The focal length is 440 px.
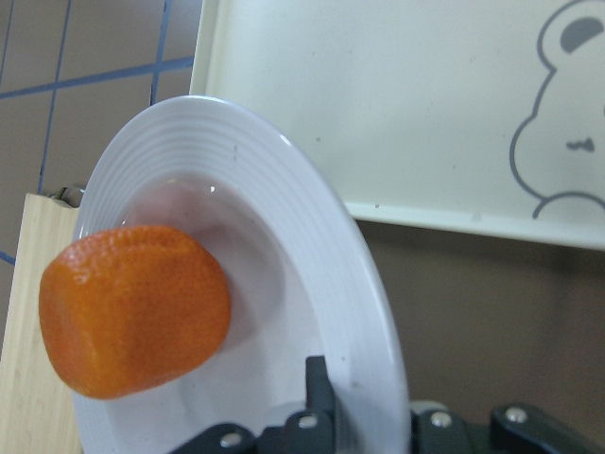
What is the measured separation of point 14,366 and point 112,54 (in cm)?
39.6

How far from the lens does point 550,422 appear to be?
10.3cm

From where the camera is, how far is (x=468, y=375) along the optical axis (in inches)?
8.51

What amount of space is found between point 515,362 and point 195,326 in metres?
0.146

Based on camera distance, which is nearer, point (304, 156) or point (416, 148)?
point (304, 156)

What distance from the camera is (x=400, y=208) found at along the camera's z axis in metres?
0.244

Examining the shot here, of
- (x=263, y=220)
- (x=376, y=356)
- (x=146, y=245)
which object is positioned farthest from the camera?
(x=146, y=245)

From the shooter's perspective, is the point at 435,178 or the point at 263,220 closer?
the point at 263,220

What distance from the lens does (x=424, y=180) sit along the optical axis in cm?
23.7

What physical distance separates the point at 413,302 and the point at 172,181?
0.139 meters

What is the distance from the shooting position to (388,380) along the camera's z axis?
0.384ft

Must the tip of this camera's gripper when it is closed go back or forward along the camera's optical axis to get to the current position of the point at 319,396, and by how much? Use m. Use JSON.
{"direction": "back", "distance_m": 0.031}

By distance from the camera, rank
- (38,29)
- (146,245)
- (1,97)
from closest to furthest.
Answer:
(146,245) → (38,29) → (1,97)

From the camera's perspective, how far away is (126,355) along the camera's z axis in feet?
0.533

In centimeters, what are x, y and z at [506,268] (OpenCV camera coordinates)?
(9.6, 2.0, 21.0)

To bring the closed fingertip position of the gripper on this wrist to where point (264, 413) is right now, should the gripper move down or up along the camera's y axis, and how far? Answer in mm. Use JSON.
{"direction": "down", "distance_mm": 24}

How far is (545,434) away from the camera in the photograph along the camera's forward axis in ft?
0.326

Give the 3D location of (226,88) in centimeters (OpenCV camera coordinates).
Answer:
(-6.2, -11.0, 34.9)

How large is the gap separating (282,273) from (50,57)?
59.4cm

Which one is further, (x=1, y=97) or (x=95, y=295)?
(x=1, y=97)

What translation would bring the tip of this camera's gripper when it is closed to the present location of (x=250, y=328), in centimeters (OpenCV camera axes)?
(-3.5, -1.3, 3.4)

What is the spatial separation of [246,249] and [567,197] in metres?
0.143

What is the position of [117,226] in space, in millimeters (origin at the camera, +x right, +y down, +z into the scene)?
(-93, 0, 218)

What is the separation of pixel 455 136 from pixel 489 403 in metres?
0.133

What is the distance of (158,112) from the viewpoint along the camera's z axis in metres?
0.178

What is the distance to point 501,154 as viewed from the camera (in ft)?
0.702

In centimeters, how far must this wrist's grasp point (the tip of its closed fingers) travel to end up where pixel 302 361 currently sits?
1.7
